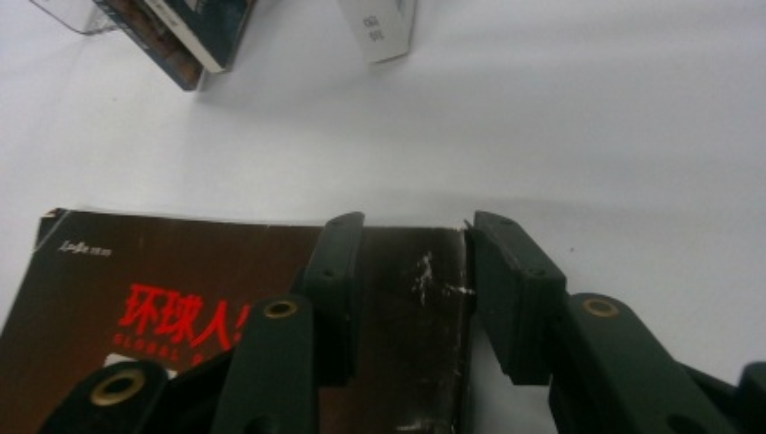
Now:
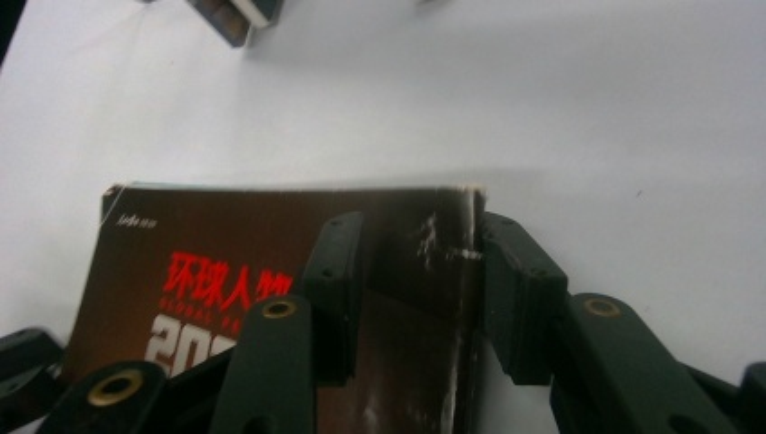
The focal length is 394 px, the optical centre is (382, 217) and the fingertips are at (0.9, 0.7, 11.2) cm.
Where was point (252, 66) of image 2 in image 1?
[203, 109]
